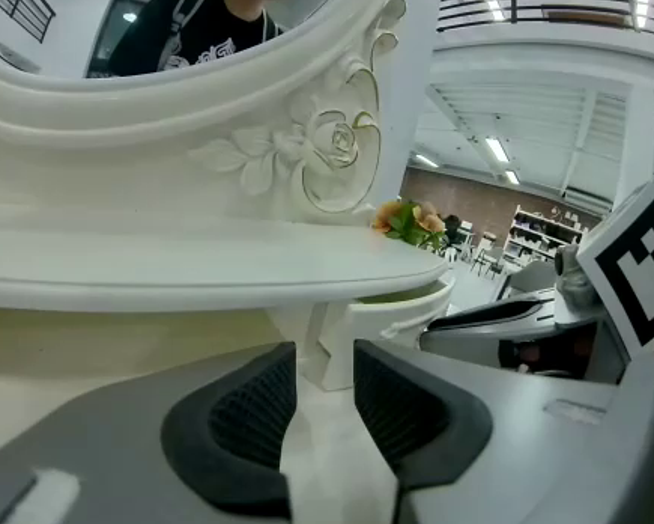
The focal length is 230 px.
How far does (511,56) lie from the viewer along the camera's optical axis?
122.2cm

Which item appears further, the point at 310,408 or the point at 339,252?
the point at 339,252

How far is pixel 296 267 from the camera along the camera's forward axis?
14.0cm

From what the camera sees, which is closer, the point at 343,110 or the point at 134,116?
the point at 134,116

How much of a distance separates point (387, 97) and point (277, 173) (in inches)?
9.09

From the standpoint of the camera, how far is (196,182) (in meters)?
0.17

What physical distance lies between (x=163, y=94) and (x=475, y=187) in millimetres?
5812

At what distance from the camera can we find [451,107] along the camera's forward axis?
286.6 centimetres

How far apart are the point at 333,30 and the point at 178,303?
259 millimetres

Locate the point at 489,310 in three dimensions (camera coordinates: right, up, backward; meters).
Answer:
(0.132, -0.043, -0.163)

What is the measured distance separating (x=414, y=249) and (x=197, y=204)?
23.9 centimetres

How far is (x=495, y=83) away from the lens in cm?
172.9

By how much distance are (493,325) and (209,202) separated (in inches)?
9.53

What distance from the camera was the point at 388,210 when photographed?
0.31m

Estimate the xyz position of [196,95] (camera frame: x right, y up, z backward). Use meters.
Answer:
(-0.098, 0.120, -0.127)

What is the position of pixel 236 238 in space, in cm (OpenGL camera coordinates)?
(-6.6, 1.6, -16.0)

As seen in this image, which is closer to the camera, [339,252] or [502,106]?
[339,252]

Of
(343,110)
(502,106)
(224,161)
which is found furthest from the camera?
(502,106)

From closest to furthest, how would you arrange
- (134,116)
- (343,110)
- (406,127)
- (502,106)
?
(134,116) < (343,110) < (406,127) < (502,106)

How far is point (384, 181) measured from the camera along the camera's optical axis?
364mm

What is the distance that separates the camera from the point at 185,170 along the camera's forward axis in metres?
0.16

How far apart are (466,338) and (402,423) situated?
8.6cm

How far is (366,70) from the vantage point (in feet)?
0.65
